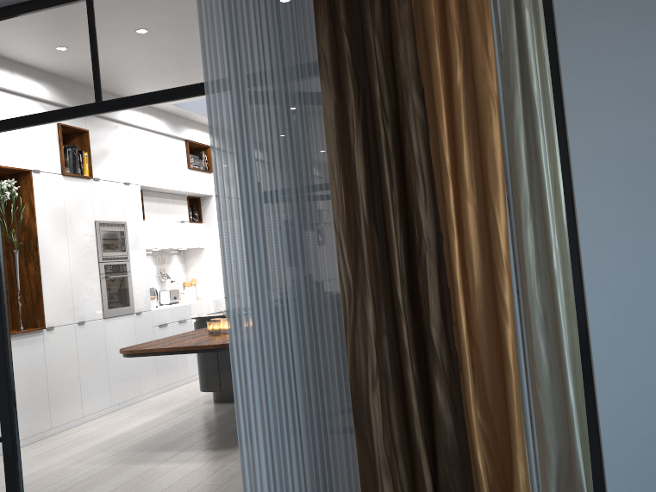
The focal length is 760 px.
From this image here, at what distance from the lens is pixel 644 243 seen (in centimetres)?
271

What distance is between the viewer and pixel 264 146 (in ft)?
9.99

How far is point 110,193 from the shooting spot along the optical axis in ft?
26.4

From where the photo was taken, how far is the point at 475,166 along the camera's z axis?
9.15 ft

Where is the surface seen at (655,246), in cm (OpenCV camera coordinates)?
(114, 0, 270)

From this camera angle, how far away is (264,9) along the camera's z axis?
10.0ft

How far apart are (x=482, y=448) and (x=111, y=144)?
644 centimetres

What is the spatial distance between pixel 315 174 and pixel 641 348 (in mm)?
1345

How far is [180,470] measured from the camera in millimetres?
5092

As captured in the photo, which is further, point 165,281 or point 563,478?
point 165,281

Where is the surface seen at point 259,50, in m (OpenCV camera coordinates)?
(-0.28, -0.79, 3.08)

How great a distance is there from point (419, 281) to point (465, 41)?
35.1 inches

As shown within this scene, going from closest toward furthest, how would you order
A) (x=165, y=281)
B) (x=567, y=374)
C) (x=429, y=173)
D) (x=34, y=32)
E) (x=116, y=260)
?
1. (x=567, y=374)
2. (x=429, y=173)
3. (x=34, y=32)
4. (x=116, y=260)
5. (x=165, y=281)

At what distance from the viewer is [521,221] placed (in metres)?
2.74

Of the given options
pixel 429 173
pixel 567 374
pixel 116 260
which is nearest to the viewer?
pixel 567 374

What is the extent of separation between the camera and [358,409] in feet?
9.06

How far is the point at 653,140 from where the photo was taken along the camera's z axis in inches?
106

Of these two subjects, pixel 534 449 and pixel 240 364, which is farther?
pixel 240 364

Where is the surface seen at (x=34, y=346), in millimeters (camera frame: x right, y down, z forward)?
(-2577, 887, 6625)

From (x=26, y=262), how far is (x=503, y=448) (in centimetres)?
528

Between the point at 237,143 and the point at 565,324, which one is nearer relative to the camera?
the point at 565,324

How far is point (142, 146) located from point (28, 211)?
227 cm

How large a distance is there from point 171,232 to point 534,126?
7543mm
